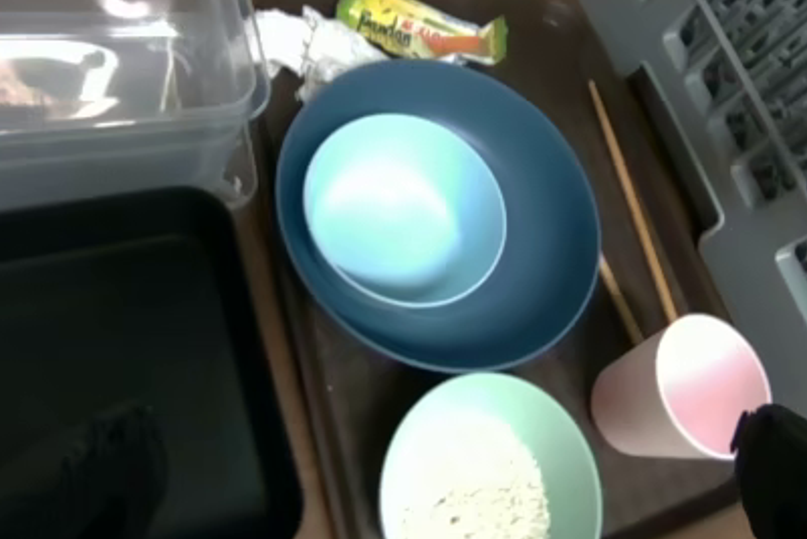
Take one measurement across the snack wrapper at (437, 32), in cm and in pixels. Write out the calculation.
True size ≈ 13.0 cm
Edge pixels: (340, 3), (504, 53)
Size in pixels = √((504 - 340)² + (53 - 3)²) = 171 px
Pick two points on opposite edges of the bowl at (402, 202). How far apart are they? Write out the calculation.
True size ≈ 12.3 cm
Edge pixels: (325, 140), (484, 279)
Size in pixels = √((484 - 325)² + (279 - 140)²) = 211 px
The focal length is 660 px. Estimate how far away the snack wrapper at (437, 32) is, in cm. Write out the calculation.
Distance from the camera = focal length · true size / size in pixels = 660 · 13.0 / 171 = 50.2 cm
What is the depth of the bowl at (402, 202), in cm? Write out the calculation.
Distance from the camera = focal length · true size / size in pixels = 660 · 12.3 / 211 = 38.5 cm
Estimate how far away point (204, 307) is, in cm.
35.6
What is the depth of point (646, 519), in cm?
39.5
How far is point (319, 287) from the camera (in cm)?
34.0
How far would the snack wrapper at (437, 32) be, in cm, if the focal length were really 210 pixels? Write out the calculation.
Distance from the camera = focal length · true size / size in pixels = 210 · 13.0 / 171 = 16.0 cm
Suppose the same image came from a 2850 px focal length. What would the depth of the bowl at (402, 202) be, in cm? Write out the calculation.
Distance from the camera = focal length · true size / size in pixels = 2850 · 12.3 / 211 = 166.1 cm
